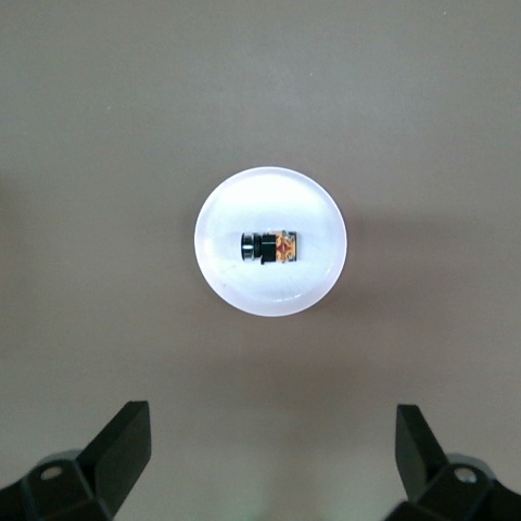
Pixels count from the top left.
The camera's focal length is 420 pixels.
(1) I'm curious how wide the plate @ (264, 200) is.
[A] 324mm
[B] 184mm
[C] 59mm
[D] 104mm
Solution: [B] 184mm
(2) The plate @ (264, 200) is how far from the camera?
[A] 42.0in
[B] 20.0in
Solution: [B] 20.0in
